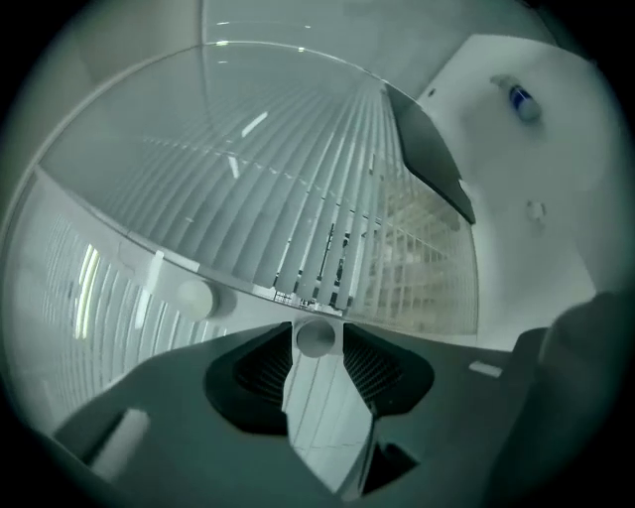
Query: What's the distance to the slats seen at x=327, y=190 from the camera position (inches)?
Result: roughly 7.5 in
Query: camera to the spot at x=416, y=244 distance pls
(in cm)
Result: roughly 20.9 cm
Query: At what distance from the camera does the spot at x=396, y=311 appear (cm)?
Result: roughly 16.8 cm
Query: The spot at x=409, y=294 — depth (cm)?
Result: roughly 18.0 cm
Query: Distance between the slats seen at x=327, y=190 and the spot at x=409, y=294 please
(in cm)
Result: roughly 17.8 cm
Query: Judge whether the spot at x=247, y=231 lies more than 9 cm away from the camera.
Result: yes
